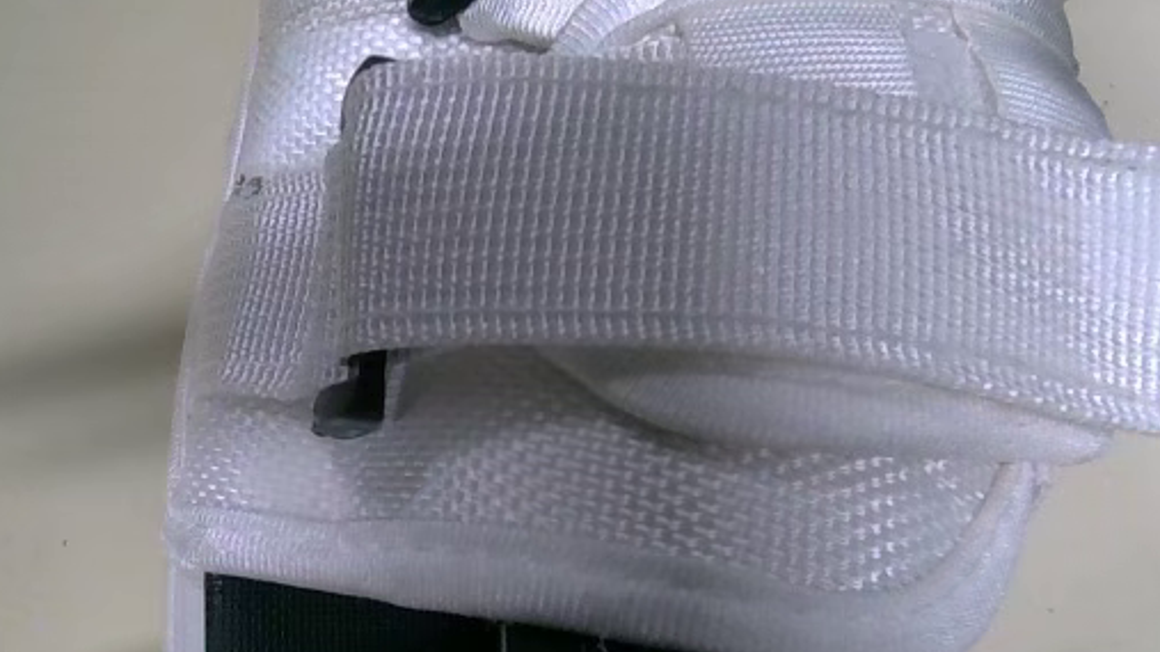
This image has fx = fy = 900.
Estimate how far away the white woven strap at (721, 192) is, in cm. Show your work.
Actual span ~ 1.9 cm
Edge pixels: (715, 351), (727, 72)
Apparent span = sqrt((727 - 715)**2 + (351 - 72)**2) = 279 px
Distance = focal length * actual span / apparent span = 900 * 1.9 / 279 = 6.1 cm
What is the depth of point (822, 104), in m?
0.062
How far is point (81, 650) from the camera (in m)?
0.115
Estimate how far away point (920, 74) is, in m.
0.074
